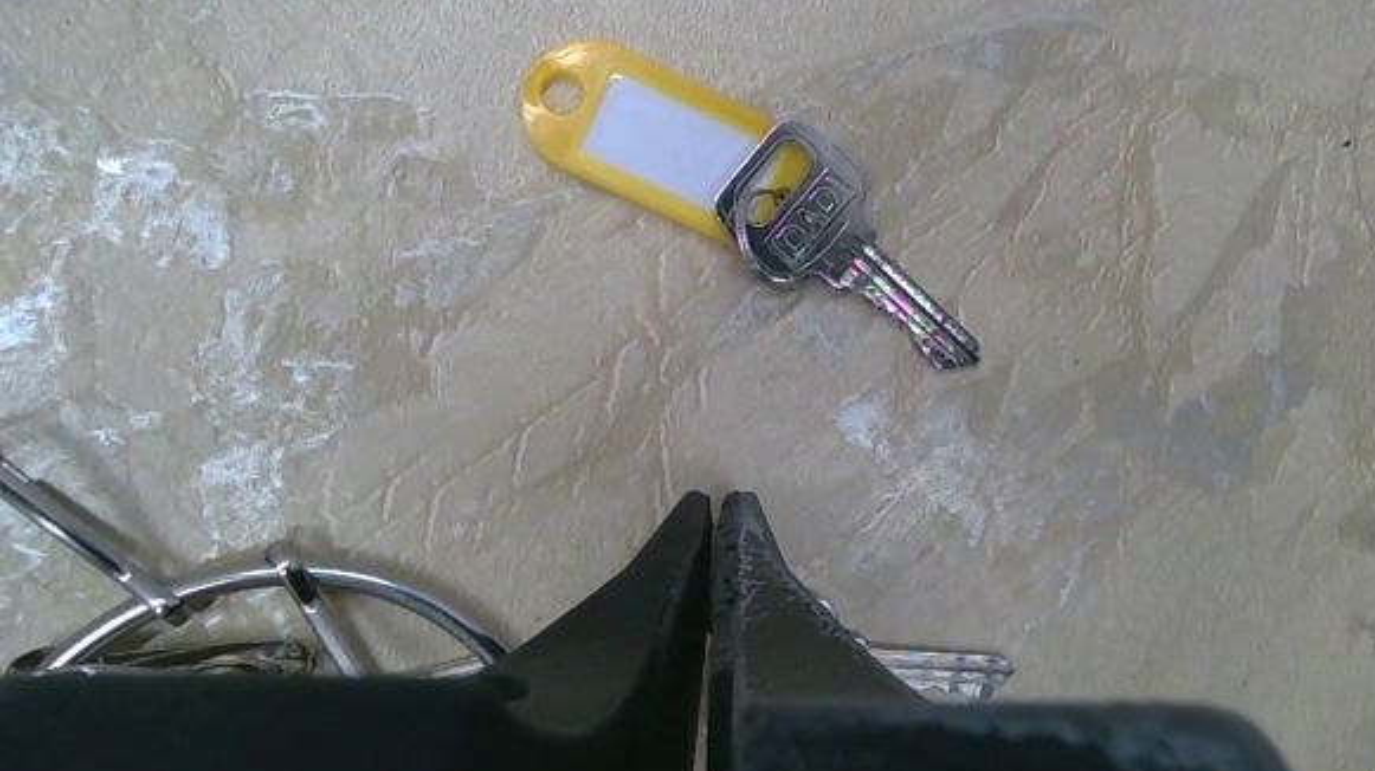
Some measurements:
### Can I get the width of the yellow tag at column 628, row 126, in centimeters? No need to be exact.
2 cm.

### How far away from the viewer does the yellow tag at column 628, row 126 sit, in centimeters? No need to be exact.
15 cm.

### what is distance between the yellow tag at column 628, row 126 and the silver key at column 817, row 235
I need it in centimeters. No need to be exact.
4 cm.

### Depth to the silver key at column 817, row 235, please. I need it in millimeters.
151 mm.

